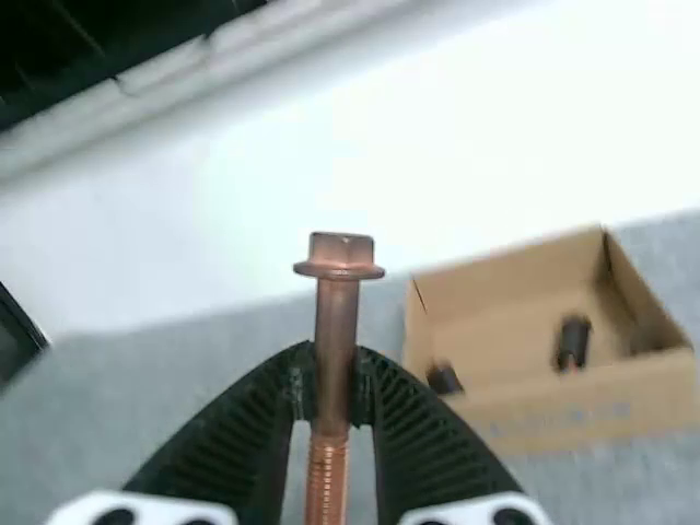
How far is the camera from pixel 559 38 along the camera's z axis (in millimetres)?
406

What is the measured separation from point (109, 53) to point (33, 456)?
393mm

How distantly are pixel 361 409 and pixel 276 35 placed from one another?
1.313 feet

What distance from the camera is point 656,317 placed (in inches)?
11.92

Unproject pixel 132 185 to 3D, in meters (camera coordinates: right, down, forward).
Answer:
(-0.254, -0.085, 0.545)

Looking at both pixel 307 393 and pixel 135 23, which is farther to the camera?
pixel 135 23

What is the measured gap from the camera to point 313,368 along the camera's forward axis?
11.6 centimetres

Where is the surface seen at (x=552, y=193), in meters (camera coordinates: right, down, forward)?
(0.179, -0.066, 0.467)

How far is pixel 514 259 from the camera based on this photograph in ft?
1.30

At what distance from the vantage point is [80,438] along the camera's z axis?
18.87 inches

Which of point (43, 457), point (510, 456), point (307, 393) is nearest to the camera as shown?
point (307, 393)

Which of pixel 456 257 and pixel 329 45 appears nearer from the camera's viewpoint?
pixel 329 45

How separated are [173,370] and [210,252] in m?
0.14

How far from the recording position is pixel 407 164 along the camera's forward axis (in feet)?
1.58

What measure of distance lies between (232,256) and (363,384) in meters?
0.48

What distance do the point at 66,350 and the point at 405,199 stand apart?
1.680ft

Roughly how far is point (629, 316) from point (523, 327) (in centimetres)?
7.4

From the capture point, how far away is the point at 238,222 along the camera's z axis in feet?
1.79

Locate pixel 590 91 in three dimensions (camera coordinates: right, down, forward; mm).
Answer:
(192, -145, 419)

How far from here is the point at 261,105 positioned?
475 mm

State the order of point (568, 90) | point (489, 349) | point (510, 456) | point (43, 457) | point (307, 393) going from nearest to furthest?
point (307, 393), point (510, 456), point (489, 349), point (568, 90), point (43, 457)

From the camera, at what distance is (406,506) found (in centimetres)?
7.9

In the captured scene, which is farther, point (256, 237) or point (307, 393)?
point (256, 237)
